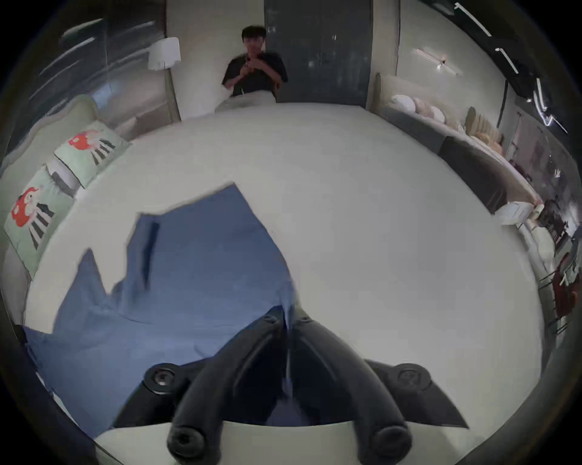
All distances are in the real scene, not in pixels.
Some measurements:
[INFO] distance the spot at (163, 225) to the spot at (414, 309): 32.4 centimetres.
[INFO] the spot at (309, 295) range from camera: 15.8 centimetres.
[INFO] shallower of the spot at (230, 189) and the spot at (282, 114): The spot at (230, 189).
